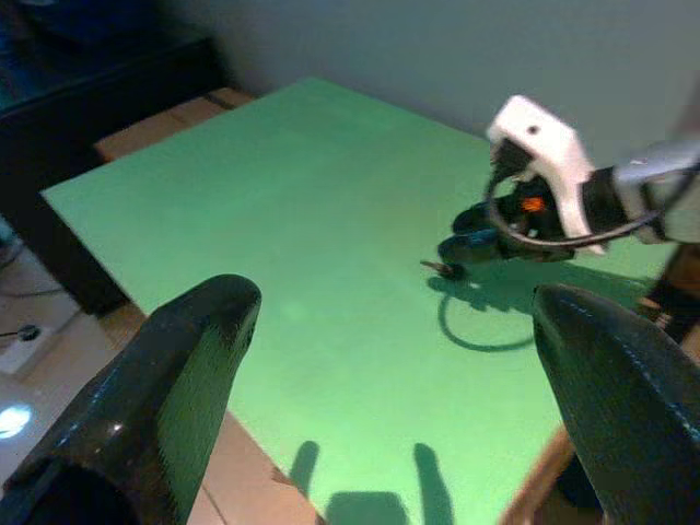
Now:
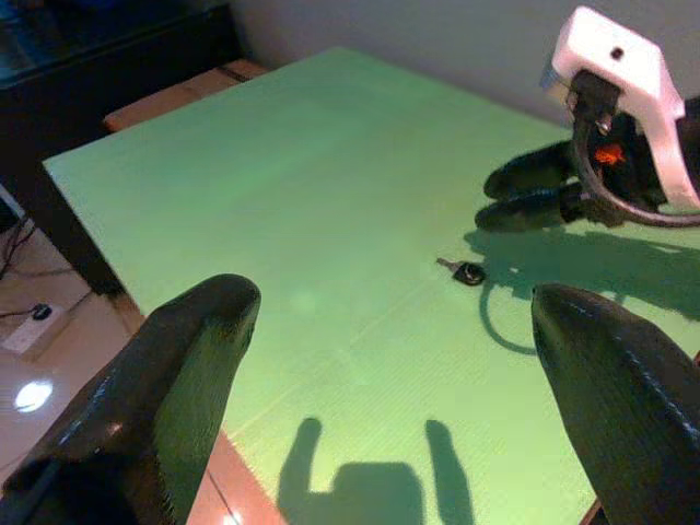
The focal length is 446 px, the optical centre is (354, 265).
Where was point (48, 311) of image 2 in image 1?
[37, 331]
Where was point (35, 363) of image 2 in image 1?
[23, 383]
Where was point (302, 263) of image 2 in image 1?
[289, 278]
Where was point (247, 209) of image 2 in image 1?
[238, 230]
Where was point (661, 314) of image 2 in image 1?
hidden
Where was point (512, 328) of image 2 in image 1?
[473, 332]
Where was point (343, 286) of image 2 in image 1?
[326, 297]
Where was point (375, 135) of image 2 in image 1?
[352, 160]
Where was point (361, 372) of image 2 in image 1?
[343, 372]
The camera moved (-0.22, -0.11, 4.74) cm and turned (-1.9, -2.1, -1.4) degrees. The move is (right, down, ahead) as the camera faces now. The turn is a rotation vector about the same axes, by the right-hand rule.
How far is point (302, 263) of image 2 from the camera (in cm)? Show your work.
In image 1: (289, 278)
Lens distortion: small
Corrected for the turn = (289, 278) rotated by (1.9, 2.1, 1.4) degrees = (306, 262)
Parallax in x = 306 − 302 = 4 px, too small to triangulate
Estimated depth ≈ 37.4 cm
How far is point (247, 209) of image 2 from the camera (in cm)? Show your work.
In image 1: (238, 230)
Lens distortion: small
Corrected for the turn = (238, 230) rotated by (1.9, 2.1, 1.4) degrees = (256, 213)
Parallax in x = 256 − 247 = 9 px, too small to triangulate
Estimated depth ≈ 42.8 cm
